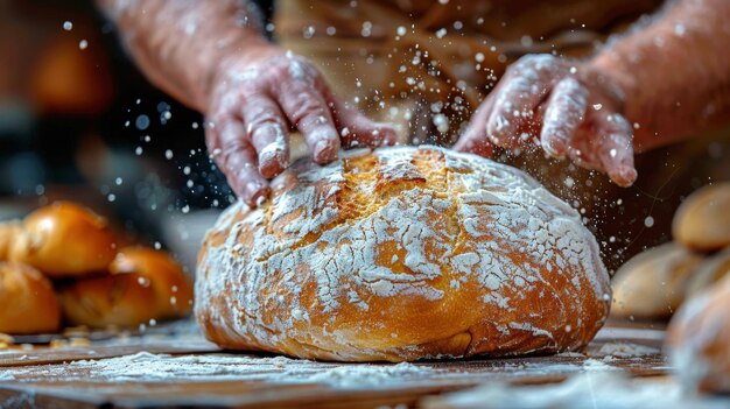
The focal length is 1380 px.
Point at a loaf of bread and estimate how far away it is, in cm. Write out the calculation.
Position in the image: (401, 262)
Opposite edges: (198, 266), (601, 262)
Size in pixels = sqrt((601 - 198)**2 + (266 - 262)**2) = 403 px
True size ~ 27.0 cm
Distance = focal length * true size / size in pixels = 1380 * 27.0 / 403 = 92.5 cm
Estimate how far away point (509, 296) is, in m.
0.908
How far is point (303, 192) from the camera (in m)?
0.962
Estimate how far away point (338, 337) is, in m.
0.908
